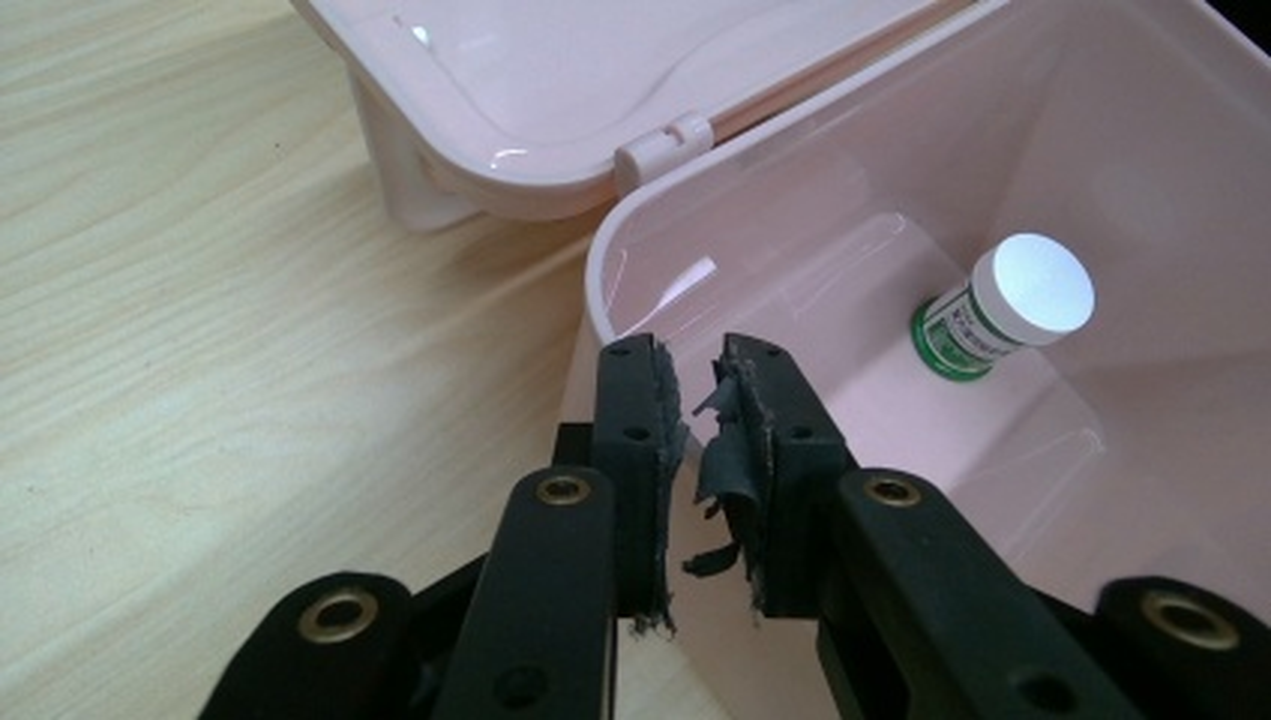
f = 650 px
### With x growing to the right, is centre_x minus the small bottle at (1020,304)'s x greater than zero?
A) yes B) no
B

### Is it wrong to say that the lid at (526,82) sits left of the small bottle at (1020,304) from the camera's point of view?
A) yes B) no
B

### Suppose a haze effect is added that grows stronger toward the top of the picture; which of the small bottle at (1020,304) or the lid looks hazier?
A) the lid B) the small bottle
A

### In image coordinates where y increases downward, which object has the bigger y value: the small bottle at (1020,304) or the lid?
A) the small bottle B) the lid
A

